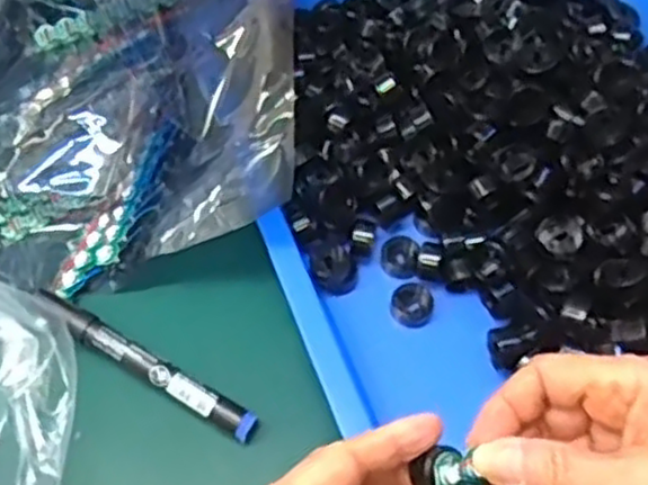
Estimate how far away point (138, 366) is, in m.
0.398
